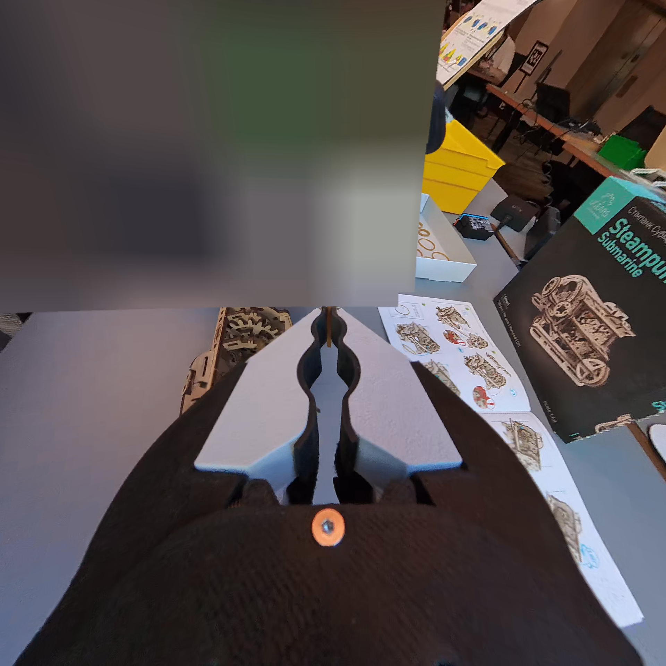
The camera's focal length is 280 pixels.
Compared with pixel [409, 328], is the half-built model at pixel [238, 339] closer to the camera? yes
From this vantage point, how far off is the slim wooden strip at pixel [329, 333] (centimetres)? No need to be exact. 13
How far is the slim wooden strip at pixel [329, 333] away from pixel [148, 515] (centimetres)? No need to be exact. 9
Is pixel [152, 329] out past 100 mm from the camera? yes
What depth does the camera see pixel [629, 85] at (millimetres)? 4018
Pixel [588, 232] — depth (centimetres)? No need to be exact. 28
